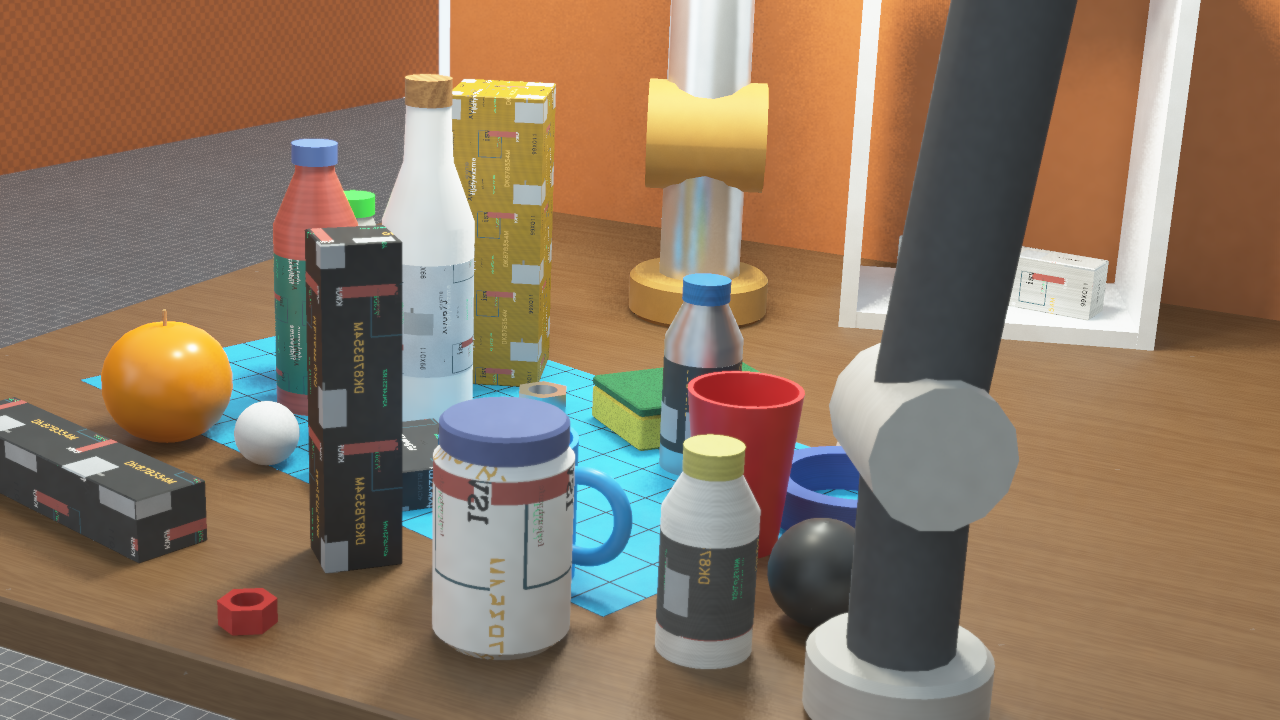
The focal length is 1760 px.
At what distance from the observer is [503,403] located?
87.3cm

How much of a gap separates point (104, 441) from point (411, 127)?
273mm

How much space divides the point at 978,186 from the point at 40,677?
173.8 cm

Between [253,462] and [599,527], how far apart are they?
22.8cm

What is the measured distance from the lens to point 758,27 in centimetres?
165.9

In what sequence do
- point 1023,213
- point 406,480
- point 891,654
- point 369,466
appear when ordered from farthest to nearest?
1. point 406,480
2. point 369,466
3. point 891,654
4. point 1023,213

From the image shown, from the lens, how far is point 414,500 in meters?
1.035

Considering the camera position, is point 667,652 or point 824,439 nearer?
point 667,652

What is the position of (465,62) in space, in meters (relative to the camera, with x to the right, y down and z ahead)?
(-0.179, -0.306, 1.809)

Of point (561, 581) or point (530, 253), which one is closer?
point (561, 581)

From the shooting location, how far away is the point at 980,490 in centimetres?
75.7

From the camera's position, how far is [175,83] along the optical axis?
5.385m

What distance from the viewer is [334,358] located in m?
0.914

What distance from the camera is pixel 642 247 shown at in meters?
1.677

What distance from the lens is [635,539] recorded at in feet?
3.311

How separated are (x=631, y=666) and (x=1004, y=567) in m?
0.250

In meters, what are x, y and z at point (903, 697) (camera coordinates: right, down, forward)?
(0.116, 0.149, 0.777)
